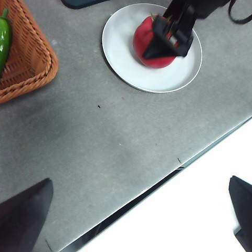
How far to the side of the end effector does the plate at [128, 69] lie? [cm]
About 2.5 centimeters to the left.

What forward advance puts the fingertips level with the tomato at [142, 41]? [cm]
It's 31.1 centimeters.

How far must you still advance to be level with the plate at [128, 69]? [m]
0.324 meters in the pointing direction.

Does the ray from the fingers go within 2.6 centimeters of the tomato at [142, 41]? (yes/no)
no

